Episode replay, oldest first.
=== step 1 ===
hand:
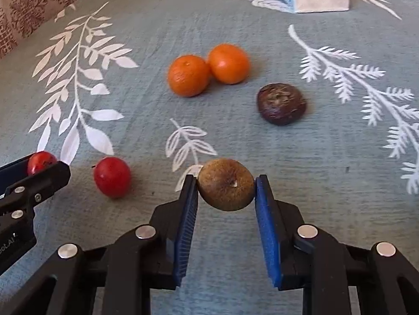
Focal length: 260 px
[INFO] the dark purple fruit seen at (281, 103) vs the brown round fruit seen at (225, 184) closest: The brown round fruit
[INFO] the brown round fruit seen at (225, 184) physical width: 0.026 m
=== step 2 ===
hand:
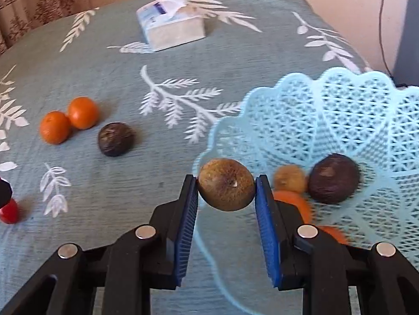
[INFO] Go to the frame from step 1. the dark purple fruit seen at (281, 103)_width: 0.041 m
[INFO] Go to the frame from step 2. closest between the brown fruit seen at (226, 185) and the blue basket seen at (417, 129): The brown fruit
